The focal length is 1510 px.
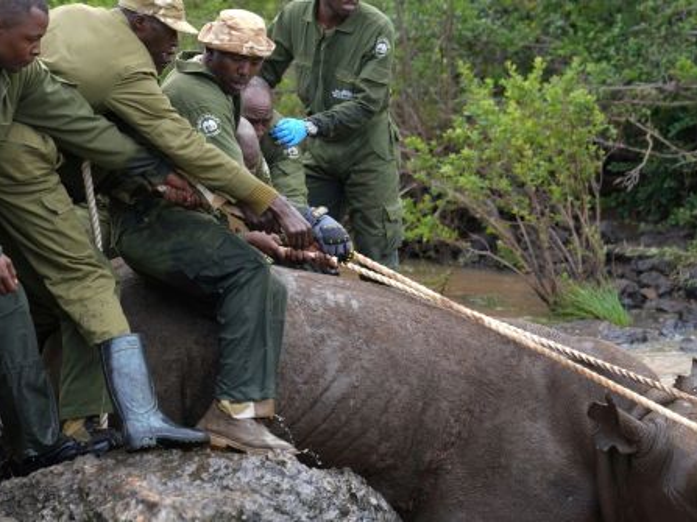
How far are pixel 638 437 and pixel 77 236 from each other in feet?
8.41

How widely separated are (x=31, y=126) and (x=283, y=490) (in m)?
1.79

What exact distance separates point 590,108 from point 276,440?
9.26 m

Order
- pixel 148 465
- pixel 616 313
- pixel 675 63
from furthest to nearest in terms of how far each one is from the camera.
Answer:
pixel 675 63 → pixel 616 313 → pixel 148 465

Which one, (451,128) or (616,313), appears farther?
(451,128)

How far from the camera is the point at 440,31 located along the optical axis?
60.0ft

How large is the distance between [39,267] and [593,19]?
13704 mm

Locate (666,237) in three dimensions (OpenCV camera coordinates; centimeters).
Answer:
(368, -27, 1747)

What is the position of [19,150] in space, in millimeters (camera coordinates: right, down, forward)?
(-1312, -441, 6000)

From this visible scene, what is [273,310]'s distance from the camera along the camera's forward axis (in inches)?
252

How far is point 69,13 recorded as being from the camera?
6345 millimetres

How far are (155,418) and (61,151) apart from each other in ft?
3.99

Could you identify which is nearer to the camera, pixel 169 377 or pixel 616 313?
pixel 169 377

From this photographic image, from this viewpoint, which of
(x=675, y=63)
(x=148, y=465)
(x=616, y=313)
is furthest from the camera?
(x=675, y=63)

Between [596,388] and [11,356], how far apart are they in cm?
264

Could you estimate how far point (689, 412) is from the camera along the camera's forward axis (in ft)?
22.2

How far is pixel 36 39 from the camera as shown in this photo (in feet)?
18.5

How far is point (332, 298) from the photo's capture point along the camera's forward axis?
22.6 ft

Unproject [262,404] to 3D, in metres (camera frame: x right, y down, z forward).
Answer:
(-0.36, 0.59, 6.25)

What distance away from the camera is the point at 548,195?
49.6ft

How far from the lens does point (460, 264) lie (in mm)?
17512

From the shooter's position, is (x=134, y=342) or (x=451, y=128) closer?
(x=134, y=342)

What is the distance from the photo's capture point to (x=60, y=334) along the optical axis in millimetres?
6610
